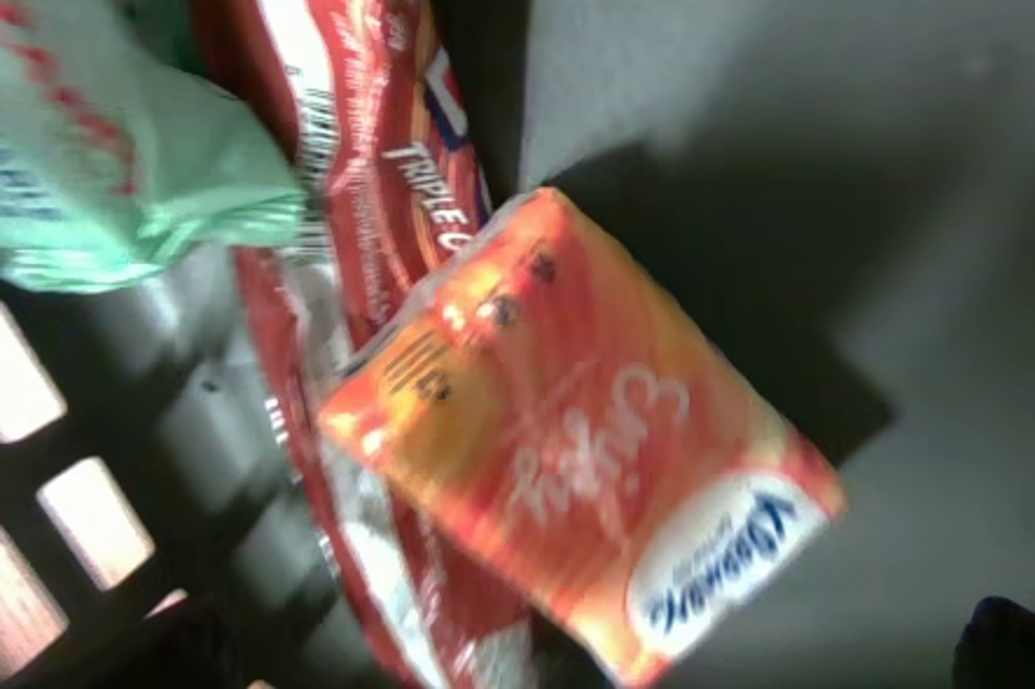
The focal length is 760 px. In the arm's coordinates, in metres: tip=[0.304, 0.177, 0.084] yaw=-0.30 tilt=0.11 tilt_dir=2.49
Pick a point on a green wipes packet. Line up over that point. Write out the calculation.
Green wipes packet: pixel (36, 148)
Spot straight below the gripper: (598, 534)
Error right in the image ≈ -0.076 m
Error up in the image ≈ 0.055 m
Image right, in the arm's axes = (cos(yaw), sin(yaw)) = (cos(-0.30), sin(-0.30)) = (0.955, -0.296)
Image up, in the arm's axes = (-sin(yaw), cos(yaw)) = (0.296, 0.955)
Move = error right × image right + error up × image up = -0.076 × (0.955, -0.296) + 0.055 × (0.296, 0.955) = (-0.056, 0.075) m
Goal = tip + move = (0.304, 0.177) + (-0.056, 0.075) = (0.248, 0.252) m
Length of the move = √((-0.056)² + 0.075²) = 0.094 m
Lined up before the move (within 0.02 m)? 0.094 ≥ 0.02, so no
